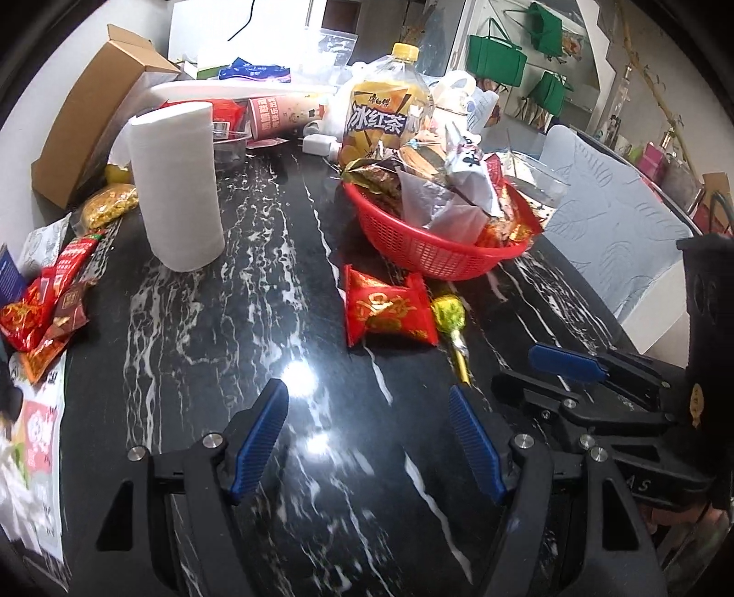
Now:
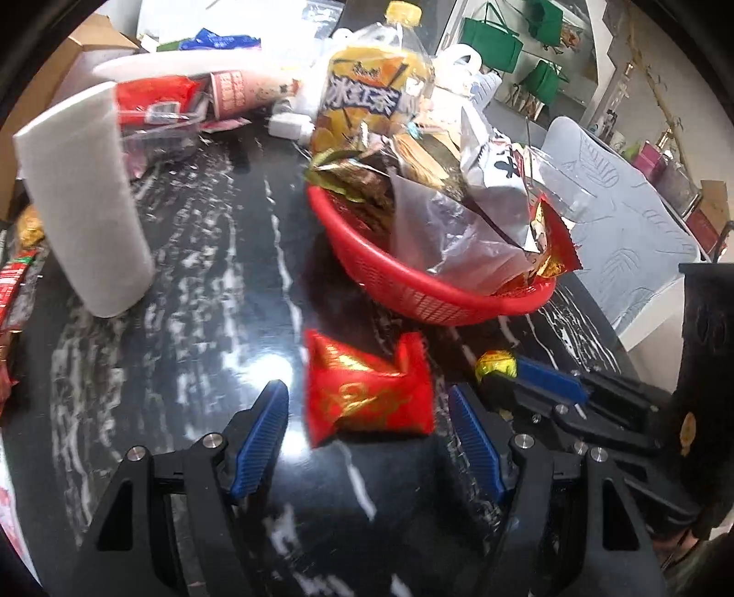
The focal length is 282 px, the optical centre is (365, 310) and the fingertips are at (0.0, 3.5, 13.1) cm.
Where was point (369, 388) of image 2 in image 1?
[389, 297]
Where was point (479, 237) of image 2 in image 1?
[454, 204]
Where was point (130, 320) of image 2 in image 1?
[206, 273]
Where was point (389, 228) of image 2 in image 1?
[400, 211]
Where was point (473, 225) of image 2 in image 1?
[452, 199]
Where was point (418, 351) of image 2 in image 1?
[420, 285]
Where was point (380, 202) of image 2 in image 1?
[393, 194]
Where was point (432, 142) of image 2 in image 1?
[427, 151]
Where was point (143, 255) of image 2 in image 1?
[220, 227]
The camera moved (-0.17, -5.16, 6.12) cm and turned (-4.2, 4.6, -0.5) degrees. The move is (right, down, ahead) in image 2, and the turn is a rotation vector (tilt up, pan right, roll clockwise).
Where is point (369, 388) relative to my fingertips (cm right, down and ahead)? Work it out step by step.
Match in image 1: (389, 297)
Lens distortion: small
Corrected for the turn = (389, 297) rotated by (4.2, -4.6, 0.5) degrees = (367, 276)
Disparity in y = 276 - 388 = -112 px
Pixels from centre = 276 - 310 = -34 px
Depth = (focal length · move down - pixels from centre · move ahead) / disparity = (282 · (-5.16) - (-34) · 6.12) / (-112) = (-1455.12 - (-208.08)) / (-112) = -1247.04 / (-112) = 11.1 cm
Right of the camera = (x - centre x) · depth / focal length = (369 - 365) · 11.1 / 282 = 0.2 cm
Down from the camera = (y - centre y) · depth / focal length = (388 - 310) · 11.1 / 282 = 3.1 cm
From the fingertips = (right, down, depth) - fingertips = (0.2, 3.1, 11.1) - (0.0, 3.5, 13.1) = (0.2, -0.4, -2.0) cm
Is that point where the fingertips would close? yes
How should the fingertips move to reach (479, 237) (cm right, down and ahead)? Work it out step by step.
Match in image 1: (454, 204)
Lens distortion: too large to triangulate
Depth by eye ≈ 11.3 cm
Right of the camera ≈ 5.0 cm
Down from the camera ≈ -3.2 cm
From the fingertips = (right, down, depth) - fingertips = (5.0, -3.2, 11.3) - (0.0, 3.5, 13.1) = (5.0, -6.7, -1.8) cm
Is that point where the fingertips would close? no
